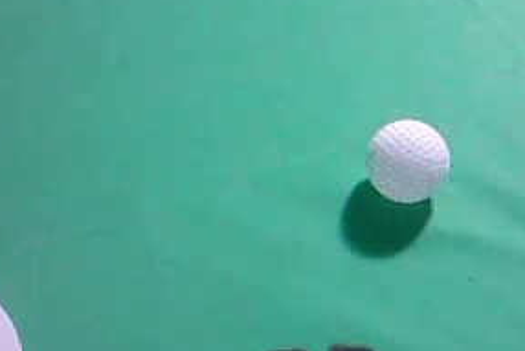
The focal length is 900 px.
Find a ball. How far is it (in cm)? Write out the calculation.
Location: (406, 151)
Edge pixels: (408, 120), (408, 203)
Apparent span = 203 - 120 = 83 px
Real span: about 3.9 cm
Distance = focal length * real span / apparent span = 900 * 3.9 / 83 = 42.3 cm
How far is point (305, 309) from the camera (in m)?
0.406
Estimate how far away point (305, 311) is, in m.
0.406
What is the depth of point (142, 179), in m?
0.458
